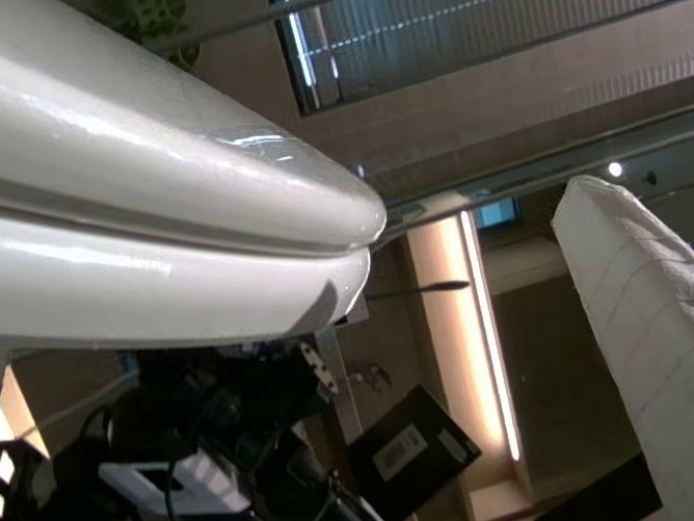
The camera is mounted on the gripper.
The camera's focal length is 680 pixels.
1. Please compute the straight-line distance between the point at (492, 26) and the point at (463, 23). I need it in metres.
approx 0.068 metres
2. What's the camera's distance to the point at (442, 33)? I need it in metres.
I'd estimate 1.601 metres.
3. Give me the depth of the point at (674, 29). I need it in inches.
The camera is 66.5 inches from the point at (674, 29).
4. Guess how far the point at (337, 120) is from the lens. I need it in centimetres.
Estimated at 159.4 centimetres.
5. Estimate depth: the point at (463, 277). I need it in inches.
It's roughly 65.3 inches from the lens.
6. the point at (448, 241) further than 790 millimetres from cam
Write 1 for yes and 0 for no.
1
